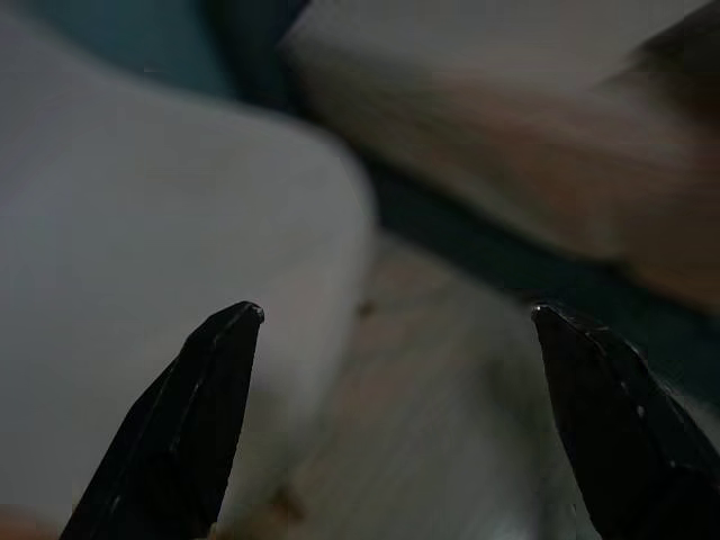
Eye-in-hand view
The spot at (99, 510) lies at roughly 6.0cm from the camera.
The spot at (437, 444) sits 78.2cm from the camera.
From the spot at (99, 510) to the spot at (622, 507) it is 7.9cm.
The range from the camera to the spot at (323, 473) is 79.6cm.
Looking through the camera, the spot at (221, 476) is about 8.5cm away.
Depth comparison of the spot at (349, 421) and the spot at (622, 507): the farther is the spot at (349, 421).
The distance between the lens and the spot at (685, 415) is 7.2cm.
